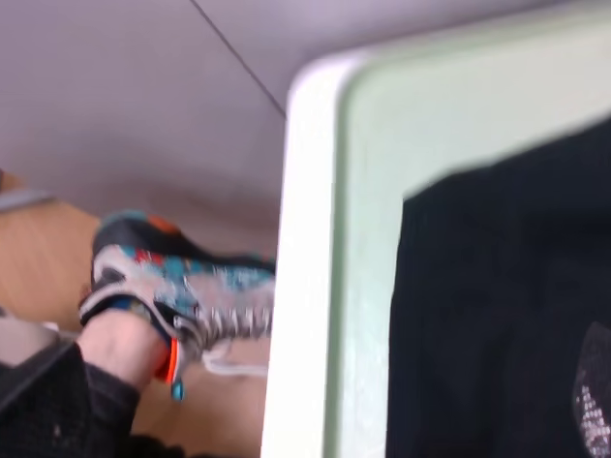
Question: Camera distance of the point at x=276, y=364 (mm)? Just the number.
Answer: 332

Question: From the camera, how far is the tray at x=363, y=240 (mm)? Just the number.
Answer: 340

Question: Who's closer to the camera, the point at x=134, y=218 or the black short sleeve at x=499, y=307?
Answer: black short sleeve at x=499, y=307

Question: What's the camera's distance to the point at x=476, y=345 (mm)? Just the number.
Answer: 296

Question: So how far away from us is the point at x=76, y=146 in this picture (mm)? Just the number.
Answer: 603

